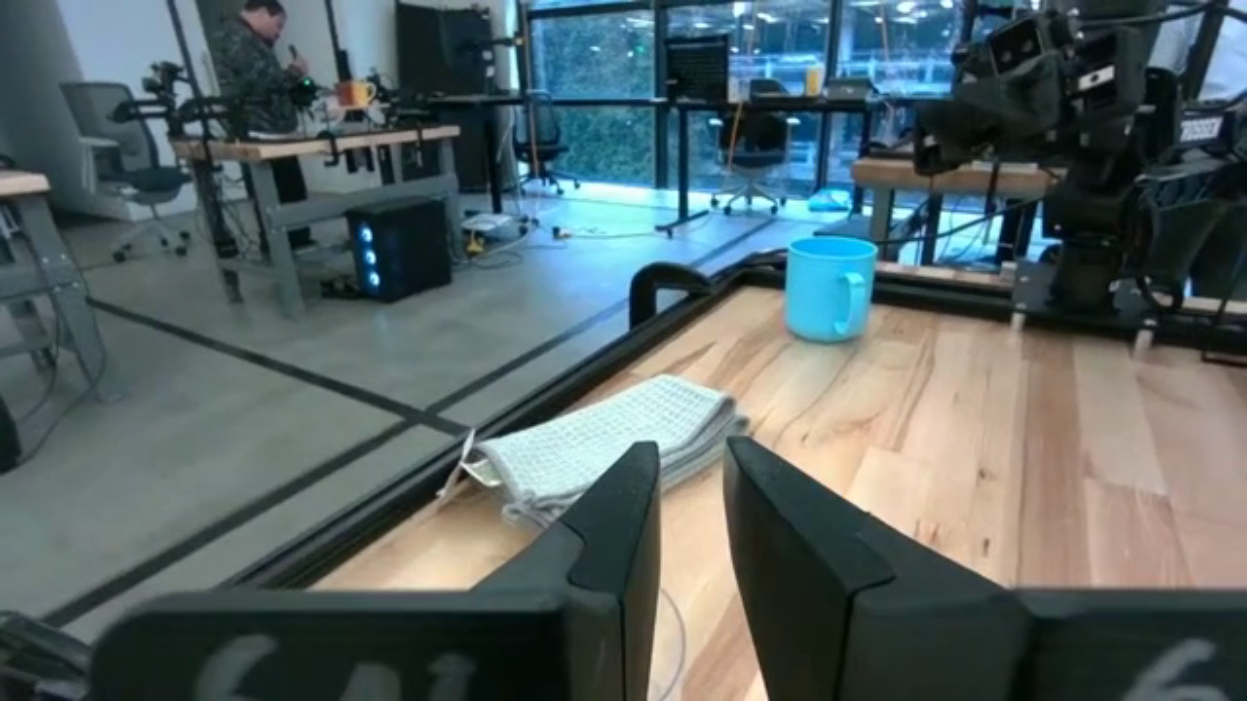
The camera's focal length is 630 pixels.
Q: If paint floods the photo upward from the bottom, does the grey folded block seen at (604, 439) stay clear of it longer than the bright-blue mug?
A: no
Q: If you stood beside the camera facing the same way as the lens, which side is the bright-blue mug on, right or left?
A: right
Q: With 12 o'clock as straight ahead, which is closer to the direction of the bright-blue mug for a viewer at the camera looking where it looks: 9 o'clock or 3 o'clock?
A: 3 o'clock
